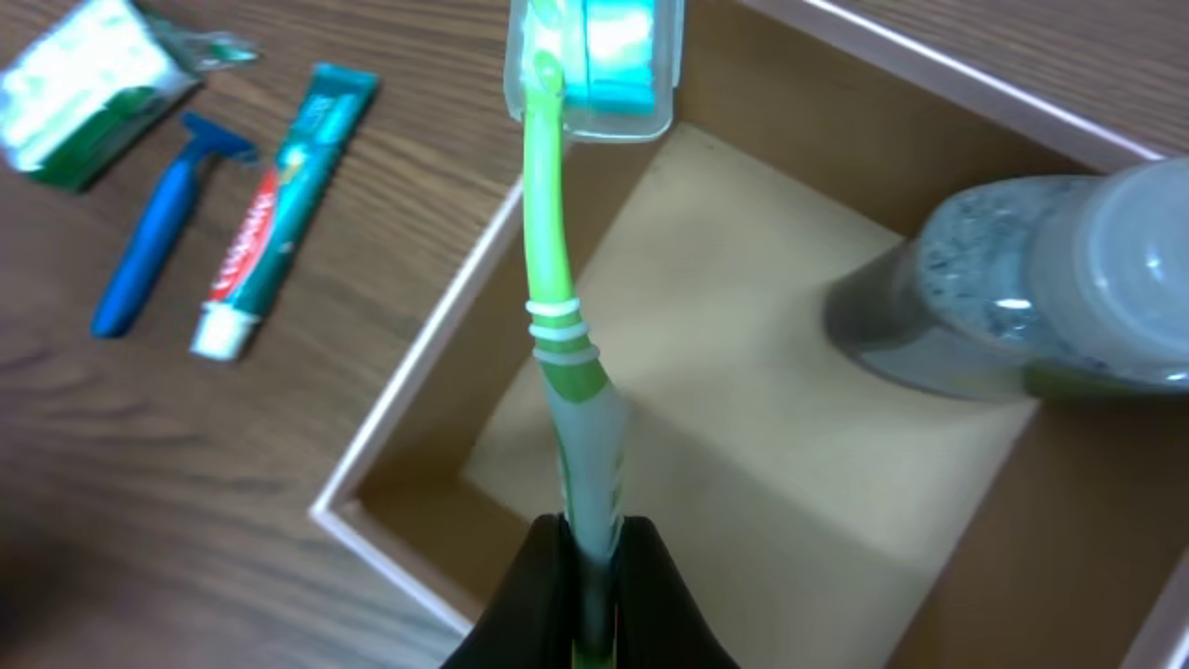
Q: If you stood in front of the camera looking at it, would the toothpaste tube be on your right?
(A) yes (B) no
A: (A) yes
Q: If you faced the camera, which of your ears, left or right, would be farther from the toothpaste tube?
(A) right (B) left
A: (B) left
